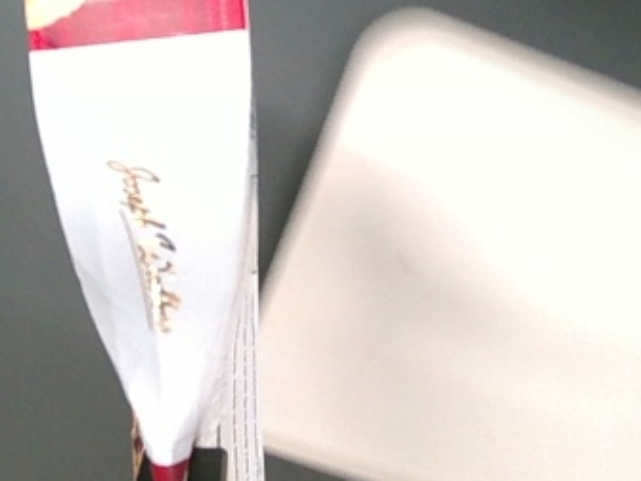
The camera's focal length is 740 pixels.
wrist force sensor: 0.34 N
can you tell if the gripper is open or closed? can't tell from this view
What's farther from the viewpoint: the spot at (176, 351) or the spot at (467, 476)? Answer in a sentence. Looking at the spot at (176, 351) and the spot at (467, 476), the one further back is the spot at (467, 476).
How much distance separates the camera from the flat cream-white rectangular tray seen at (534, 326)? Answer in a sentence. The camera is separated from the flat cream-white rectangular tray seen at (534, 326) by 462 millimeters.
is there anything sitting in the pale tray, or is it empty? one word empty
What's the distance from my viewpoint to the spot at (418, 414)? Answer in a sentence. Along the camera's viewing axis, the spot at (418, 414) is 469 millimeters out.
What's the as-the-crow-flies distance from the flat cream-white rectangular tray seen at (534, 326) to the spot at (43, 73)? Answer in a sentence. The flat cream-white rectangular tray seen at (534, 326) and the spot at (43, 73) are 391 millimeters apart.
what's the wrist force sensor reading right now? 0.34 N
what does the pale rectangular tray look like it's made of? plastic, by the look of it
